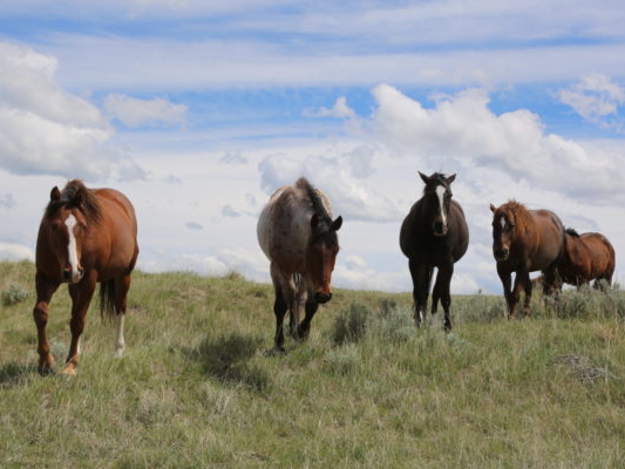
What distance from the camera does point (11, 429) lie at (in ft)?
21.7

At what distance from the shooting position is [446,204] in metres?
10.0

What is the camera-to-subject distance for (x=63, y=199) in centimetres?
780

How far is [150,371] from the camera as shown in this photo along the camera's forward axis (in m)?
8.19

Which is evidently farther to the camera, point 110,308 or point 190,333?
point 190,333

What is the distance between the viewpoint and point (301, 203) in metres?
9.37

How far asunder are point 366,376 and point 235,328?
512cm

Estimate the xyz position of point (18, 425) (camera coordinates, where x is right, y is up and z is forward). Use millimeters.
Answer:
(-2968, -1922, 6729)

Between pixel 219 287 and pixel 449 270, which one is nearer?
pixel 449 270

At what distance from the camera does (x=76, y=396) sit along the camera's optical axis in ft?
23.8

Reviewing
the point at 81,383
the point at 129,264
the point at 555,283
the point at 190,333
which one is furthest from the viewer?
the point at 555,283

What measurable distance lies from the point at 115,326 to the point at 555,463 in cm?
648

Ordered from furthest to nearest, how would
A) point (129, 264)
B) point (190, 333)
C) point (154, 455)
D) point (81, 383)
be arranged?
point (190, 333)
point (129, 264)
point (81, 383)
point (154, 455)

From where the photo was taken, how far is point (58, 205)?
7624mm

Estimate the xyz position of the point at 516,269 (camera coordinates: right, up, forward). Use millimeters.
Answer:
(4066, -690, 13233)

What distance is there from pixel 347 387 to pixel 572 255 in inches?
379

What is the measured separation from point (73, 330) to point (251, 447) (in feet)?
9.28

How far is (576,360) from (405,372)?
2.31 metres

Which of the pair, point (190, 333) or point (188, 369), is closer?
point (188, 369)

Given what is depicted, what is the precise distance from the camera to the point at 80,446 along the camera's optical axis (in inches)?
253

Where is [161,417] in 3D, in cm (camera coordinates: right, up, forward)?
(-160, -194, 706)

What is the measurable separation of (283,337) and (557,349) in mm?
3824

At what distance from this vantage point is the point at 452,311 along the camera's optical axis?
13.4m
